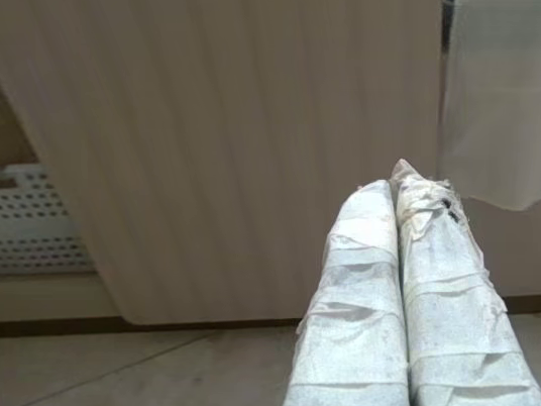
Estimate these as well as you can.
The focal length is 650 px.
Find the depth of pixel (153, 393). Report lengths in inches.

Pixel (153, 393) sits about 33.8 in away.

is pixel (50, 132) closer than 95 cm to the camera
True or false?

True

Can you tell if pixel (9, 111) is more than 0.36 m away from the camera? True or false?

True

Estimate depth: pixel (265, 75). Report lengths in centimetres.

It's roughly 60.7 cm from the lens.

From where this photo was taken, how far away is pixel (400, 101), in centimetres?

Around 61.2 cm.

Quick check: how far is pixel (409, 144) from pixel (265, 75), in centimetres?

Straight line: 16.0 cm.

